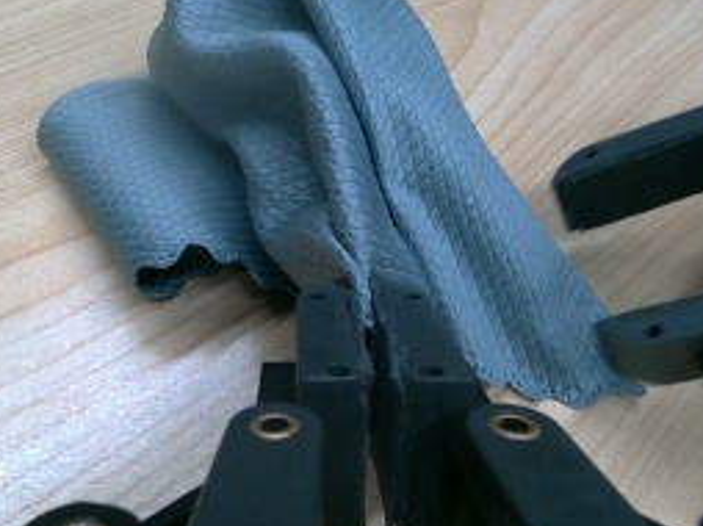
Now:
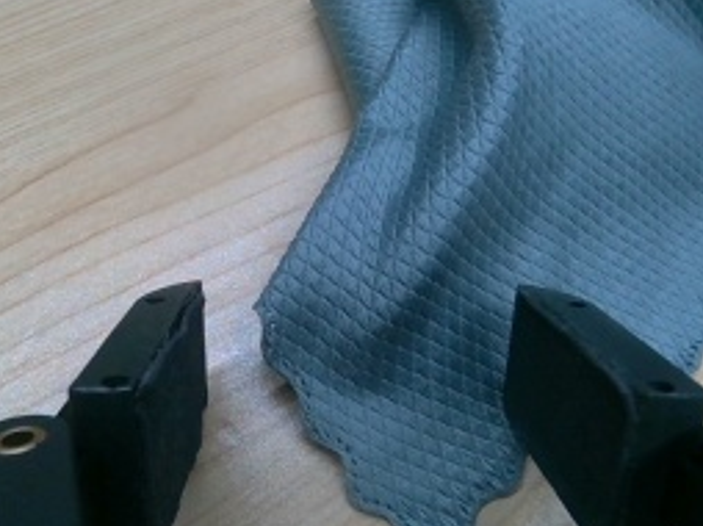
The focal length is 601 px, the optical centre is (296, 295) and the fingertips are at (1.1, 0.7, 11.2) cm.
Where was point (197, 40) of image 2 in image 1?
out of view
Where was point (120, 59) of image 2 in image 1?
out of view
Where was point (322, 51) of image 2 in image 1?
[59, 195]
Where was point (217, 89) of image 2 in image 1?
out of view
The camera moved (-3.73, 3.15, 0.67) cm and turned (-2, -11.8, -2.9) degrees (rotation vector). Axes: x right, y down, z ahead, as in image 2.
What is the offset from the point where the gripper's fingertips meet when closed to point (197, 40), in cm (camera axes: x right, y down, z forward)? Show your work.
Same point in image 1: out of view, so can't triangulate
Depth ≈ 15.9 cm
Right of the camera = (x - centre x) * depth / focal length = (197 - 296) * 15.9 / 601 = -2.6 cm
Down from the camera = (y - centre y) * depth / focal length = (40 - 295) * 15.9 / 601 = -6.7 cm
From the fingertips = (right, down, depth) - fingertips = (-2.6, -6.7, 15.9) - (1.1, 0.7, 11.2) = (-3.7, -7.4, 4.7) cm
Between the fingers? no
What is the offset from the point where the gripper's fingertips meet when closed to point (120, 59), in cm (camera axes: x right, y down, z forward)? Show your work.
Same point in image 1: out of view, so can't triangulate
Depth ≈ 15.4 cm
Right of the camera = (x - centre x) * depth / focal length = (120 - 296) * 15.4 / 601 = -4.5 cm
Down from the camera = (y - centre y) * depth / focal length = (59 - 295) * 15.4 / 601 = -6.0 cm
From the fingertips = (right, down, depth) - fingertips = (-4.5, -6.0, 15.4) - (1.1, 0.7, 11.2) = (-5.6, -6.7, 4.2) cm
Between the fingers? no
